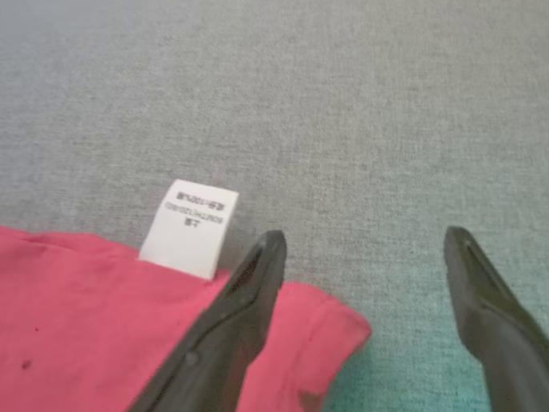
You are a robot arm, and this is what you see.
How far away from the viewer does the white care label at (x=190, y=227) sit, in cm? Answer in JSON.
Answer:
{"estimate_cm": 14.6}
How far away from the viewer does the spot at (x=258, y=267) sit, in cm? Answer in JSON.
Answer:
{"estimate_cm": 9.6}
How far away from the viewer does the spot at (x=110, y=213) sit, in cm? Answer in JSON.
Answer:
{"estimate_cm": 17.6}
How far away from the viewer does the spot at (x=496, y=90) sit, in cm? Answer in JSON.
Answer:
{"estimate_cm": 17.0}
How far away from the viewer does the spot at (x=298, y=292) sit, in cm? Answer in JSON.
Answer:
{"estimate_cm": 13.3}
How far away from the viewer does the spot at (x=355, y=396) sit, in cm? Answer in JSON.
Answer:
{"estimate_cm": 12.3}
